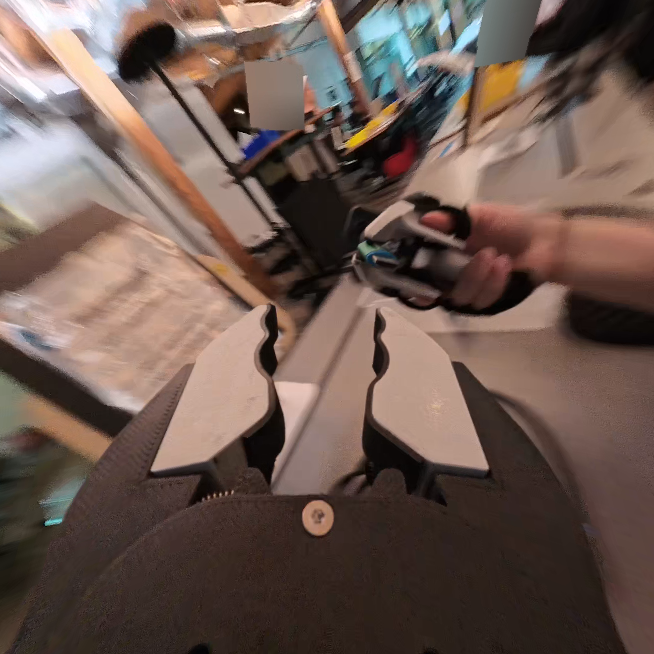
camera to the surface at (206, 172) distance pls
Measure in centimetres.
It's 491 cm away.
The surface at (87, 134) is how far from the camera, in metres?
3.43 m from the camera.
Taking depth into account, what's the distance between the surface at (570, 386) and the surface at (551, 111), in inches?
It comes to 51 in.
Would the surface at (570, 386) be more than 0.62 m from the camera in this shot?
no
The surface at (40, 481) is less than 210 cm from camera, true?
no
